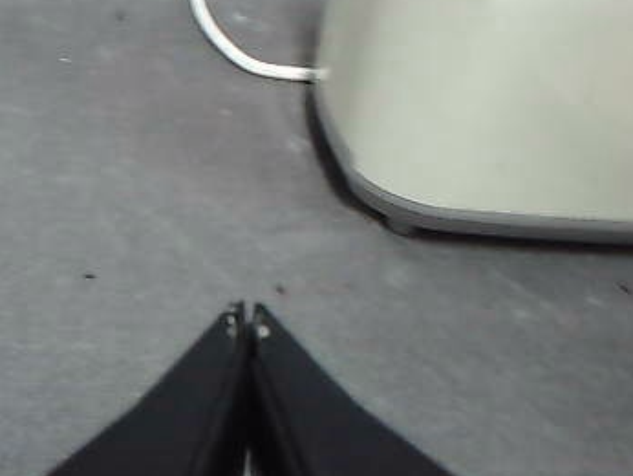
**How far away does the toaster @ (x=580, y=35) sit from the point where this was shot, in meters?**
about 0.301 meters

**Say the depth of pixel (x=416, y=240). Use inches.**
about 14.4 inches

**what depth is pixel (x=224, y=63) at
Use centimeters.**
about 47.6 centimeters

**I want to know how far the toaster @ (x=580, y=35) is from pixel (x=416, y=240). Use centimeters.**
about 11.1 centimeters

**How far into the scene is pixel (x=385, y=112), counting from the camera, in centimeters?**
about 33.6 centimeters

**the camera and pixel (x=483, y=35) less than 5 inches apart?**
no

